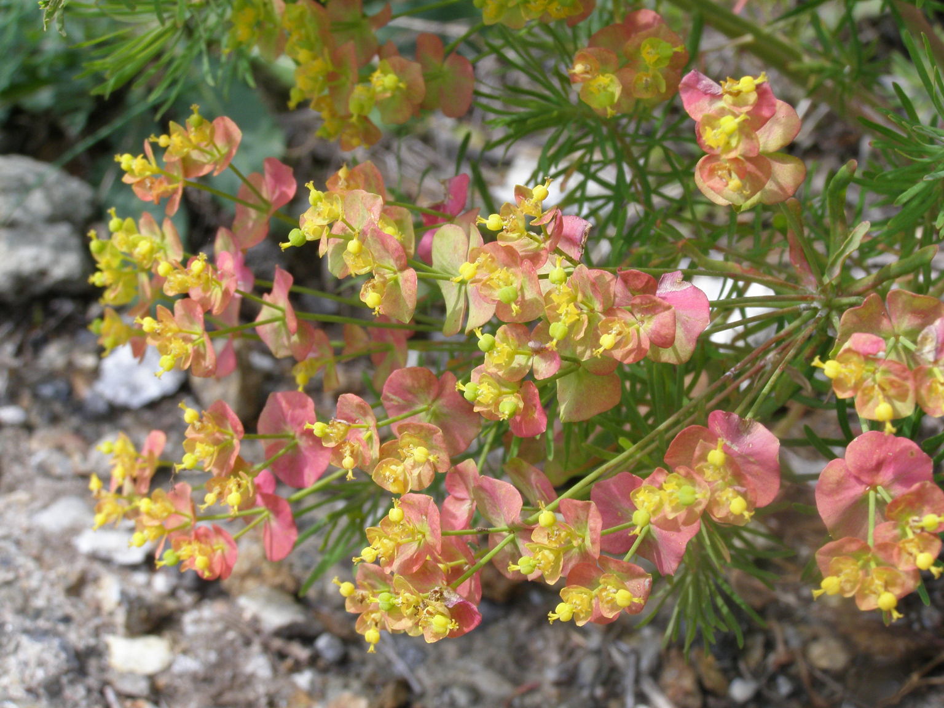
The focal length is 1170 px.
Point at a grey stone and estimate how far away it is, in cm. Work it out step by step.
Location: (135, 378)
Edges: (96, 378), (185, 378)
Size in the image = 185 - 96 = 89 px
Real size ≈ 2.4 cm
Depth = focal length · real size / size in the image = 1170 · 2.4 / 89 = 31.6 cm
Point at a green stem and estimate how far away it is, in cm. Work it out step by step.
Location: (362, 322)
Edges: (266, 303), (438, 329)
Size in the image = √((438 - 266)² + (329 - 303)²) = 174 px
Real size ≈ 2.7 cm
Depth = focal length · real size / size in the image = 1170 · 2.7 / 174 = 18.2 cm
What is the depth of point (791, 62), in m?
0.256
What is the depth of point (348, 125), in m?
0.201
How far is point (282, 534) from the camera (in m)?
0.190
